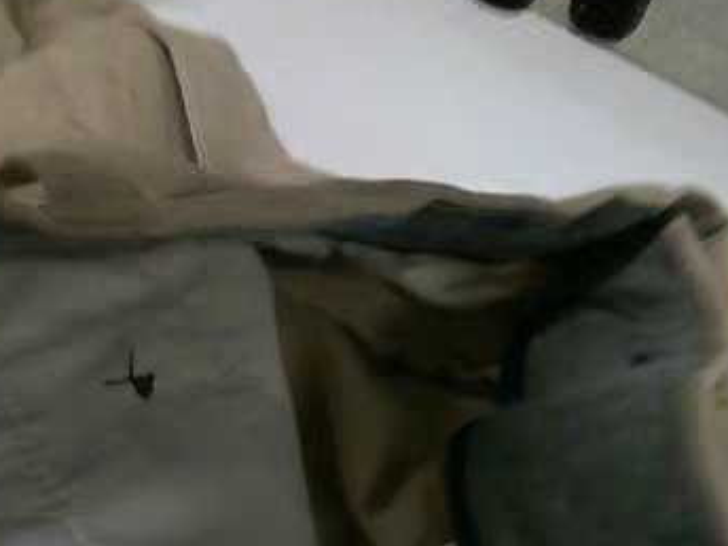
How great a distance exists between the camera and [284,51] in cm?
46.4

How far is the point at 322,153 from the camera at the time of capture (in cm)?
38.1

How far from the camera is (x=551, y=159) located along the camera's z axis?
1.526 feet

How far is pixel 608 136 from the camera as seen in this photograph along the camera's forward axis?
1.728ft

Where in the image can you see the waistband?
(235,210)

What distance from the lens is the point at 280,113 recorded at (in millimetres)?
400

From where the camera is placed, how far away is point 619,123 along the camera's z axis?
21.96 inches

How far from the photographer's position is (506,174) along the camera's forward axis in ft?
1.405

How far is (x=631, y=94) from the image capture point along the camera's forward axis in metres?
0.626
